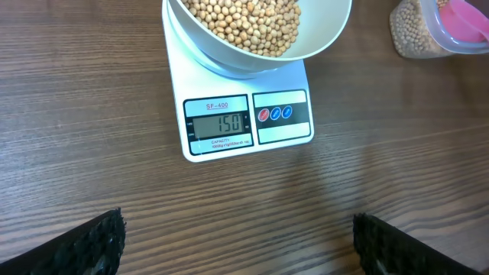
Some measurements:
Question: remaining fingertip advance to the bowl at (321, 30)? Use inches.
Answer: ~7.2 in

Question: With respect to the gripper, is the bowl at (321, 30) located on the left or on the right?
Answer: right

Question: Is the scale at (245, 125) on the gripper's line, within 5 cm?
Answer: yes

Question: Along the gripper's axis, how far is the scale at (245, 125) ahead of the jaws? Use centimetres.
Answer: ~17.1 cm

